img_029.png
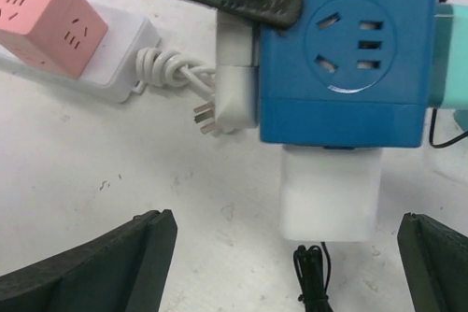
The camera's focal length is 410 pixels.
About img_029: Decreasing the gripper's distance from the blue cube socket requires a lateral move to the right.
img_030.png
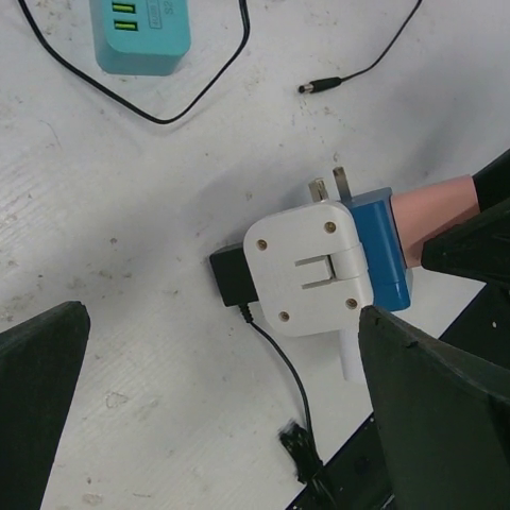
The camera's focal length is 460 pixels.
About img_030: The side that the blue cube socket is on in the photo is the left.
